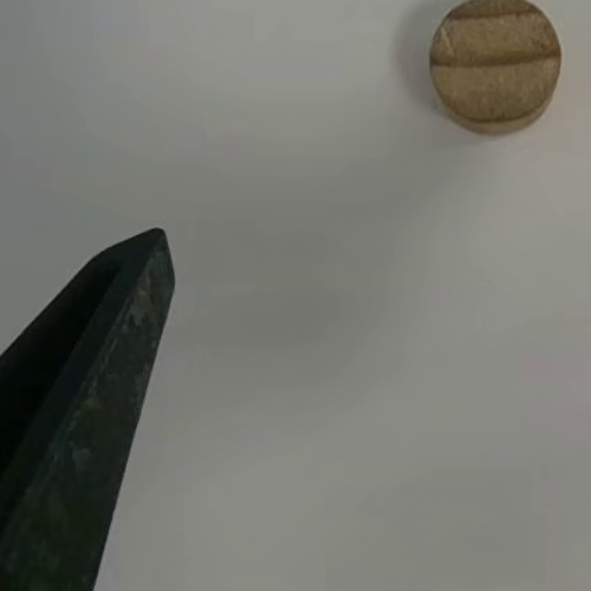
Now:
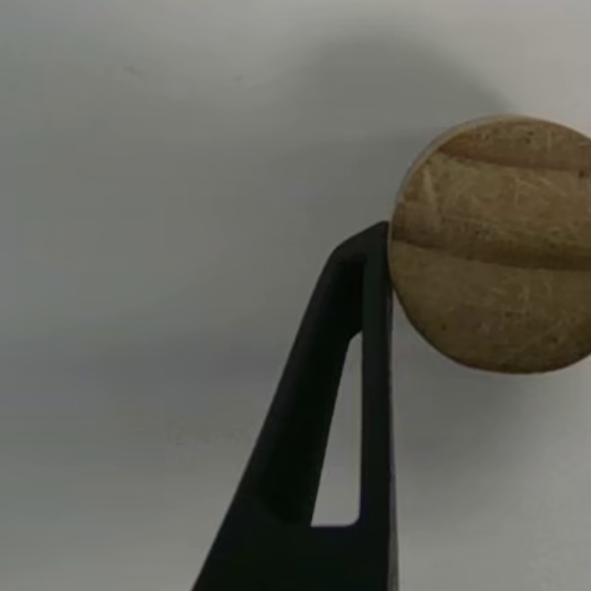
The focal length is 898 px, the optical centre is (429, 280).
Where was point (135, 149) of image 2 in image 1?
[284, 70]
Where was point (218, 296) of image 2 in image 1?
[340, 150]
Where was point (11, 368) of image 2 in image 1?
[223, 213]
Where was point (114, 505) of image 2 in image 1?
[290, 293]
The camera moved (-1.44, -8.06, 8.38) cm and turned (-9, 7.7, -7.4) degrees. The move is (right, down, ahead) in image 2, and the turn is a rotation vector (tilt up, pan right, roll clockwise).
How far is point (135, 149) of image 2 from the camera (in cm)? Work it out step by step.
Match in image 1: (284, 70)
Lens distortion: small
Without the rotation = (284, 70) rotated by (9, -7.7, 7.4) degrees = (186, -122)
Shift in y = -122 - 149 = -271 px
Pixels from centre = -122 - 280 = -402 px
Depth = (focal length * move down - pixels from centre * move ahead) / shift = (898 * (-8.06) - (-402) * 8.38) / (-271) = (-7237.88 - (-3368.76)) / (-271) = -3869.12 / (-271) = 14.3 cm
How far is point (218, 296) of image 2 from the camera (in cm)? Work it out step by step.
Match in image 1: (340, 150)
Lens distortion: small
Without the rotation = (340, 150) rotated by (9, -7.7, 7.4) degrees = (238, -22)
Shift in y = -22 - 296 = -318 px
Pixels from centre = -22 - 280 = -302 px
Depth = (focal length * move down - pixels from centre * move ahead) / shift = (898 * (-8.06) - (-302) * 8.38) / (-318) = (-7237.88 - (-2530.76)) / (-318) = -4707.12 / (-318) = 14.8 cm
